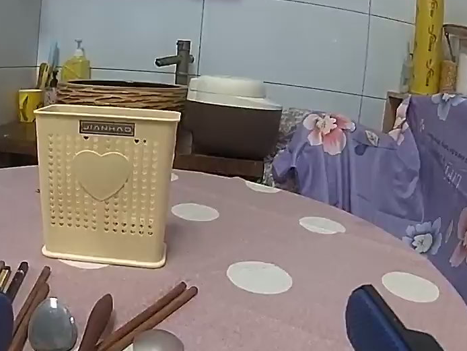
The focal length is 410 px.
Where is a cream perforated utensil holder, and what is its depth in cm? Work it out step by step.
Pixel: (102, 160)
Endpoints: (40, 178), (168, 190)
Apparent span = √((168 − 40)² + (190 − 178)²) = 129 px
Actual span ≈ 13.0 cm
Depth = focal length × actual span / apparent span = 410 × 13.0 / 129 = 41.3 cm
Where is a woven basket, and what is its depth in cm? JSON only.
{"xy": [105, 93], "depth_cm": 100.2}
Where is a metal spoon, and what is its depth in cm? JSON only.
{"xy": [53, 333], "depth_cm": 28.1}
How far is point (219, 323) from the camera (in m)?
0.330
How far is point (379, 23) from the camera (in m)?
1.286
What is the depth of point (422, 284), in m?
0.396
